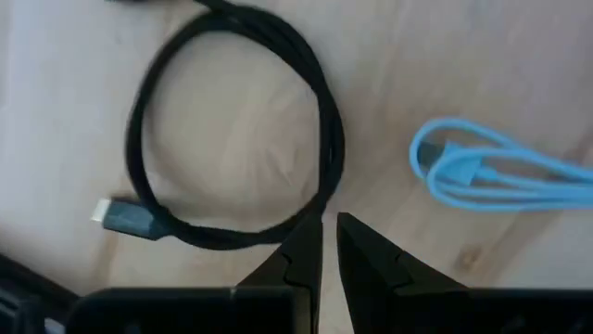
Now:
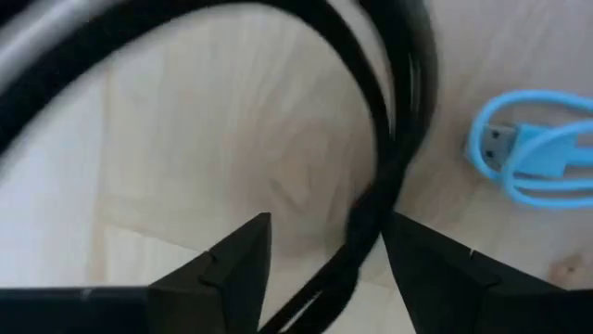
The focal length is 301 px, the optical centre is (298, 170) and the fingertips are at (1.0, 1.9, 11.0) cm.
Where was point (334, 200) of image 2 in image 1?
[309, 176]
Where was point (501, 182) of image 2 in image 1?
[427, 183]
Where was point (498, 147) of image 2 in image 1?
[431, 157]
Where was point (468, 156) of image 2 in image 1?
[408, 161]
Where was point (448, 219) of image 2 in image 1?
[391, 207]
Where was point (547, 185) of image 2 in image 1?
[459, 189]
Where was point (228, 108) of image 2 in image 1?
[240, 100]
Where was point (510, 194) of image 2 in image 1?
[432, 193]
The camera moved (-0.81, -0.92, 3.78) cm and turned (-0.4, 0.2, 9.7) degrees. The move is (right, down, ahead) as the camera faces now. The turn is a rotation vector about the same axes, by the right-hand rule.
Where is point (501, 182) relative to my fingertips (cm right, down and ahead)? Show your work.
Same point in image 1: (427, 183)
Lens distortion: small
With the camera's turn undone = (427, 183) rotated by (0.4, -0.2, -9.7) degrees = (426, 159)
Disparity in x = 426 − 501 = -75 px
Pixels from centre = 426 − 298 = 128 px
Depth = (focal length × move right − pixels from centre × move ahead) ÷ disparity = (301 × (-0.81) − 128 × 3.78) ÷ (-75) = (-243.81 − 483.84) ÷ (-75) = -727.65 ÷ (-75) = 9.7 cm
Right of the camera = (x − centre x) × depth ÷ focal length = (501 − 298) × 9.7 ÷ 301 = 6.5 cm
Down from the camera = (y − centre y) × depth ÷ focal length = (182 − 170) × 9.7 ÷ 301 = 0.4 cm
From the fingertips = (right, down, depth) − fingertips = (6.5, 0.4, 9.7) − (1.0, 1.9, 11.0) = (5.5, -1.5, -1.3) cm
Between the fingers? no
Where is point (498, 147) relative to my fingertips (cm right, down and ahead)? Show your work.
Same point in image 1: (431, 157)
Lens distortion: small
With the camera's turn undone = (431, 157) rotated by (0.4, -0.2, -9.7) degrees = (426, 133)
Disparity in x = 426 − 498 = -72 px
Pixels from centre = 426 − 298 = 128 px
Depth = (focal length × move right − pixels from centre × move ahead) ÷ disparity = (301 × (-0.81) − 128 × 3.78) ÷ (-72) = (-243.81 − 483.84) ÷ (-72) = -727.65 ÷ (-72) = 10.1 cm
Right of the camera = (x − centre x) × depth ÷ focal length = (498 − 298) × 10.1 ÷ 301 = 6.7 cm
Down from the camera = (y − centre y) × depth ÷ focal length = (147 − 170) × 10.1 ÷ 301 = -0.8 cm
From the fingertips = (right, down, depth) − fingertips = (6.7, -0.8, 10.1) − (1.0, 1.9, 11.0) = (5.7, -2.7, -0.9) cm
Between the fingers? no
